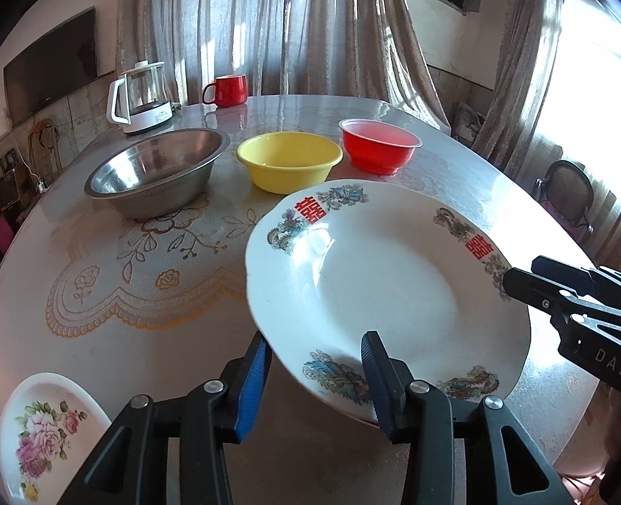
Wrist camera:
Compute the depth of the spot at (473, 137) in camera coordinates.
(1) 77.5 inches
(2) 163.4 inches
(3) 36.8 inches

1

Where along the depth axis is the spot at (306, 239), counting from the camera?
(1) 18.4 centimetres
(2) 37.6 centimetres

1

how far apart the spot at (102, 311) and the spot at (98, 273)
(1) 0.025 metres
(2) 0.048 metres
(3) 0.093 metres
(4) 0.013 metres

2

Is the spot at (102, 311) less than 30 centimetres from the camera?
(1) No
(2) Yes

2

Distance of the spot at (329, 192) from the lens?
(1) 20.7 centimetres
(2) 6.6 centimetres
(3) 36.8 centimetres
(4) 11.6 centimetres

1

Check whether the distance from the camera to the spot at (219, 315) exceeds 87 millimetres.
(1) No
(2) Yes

2

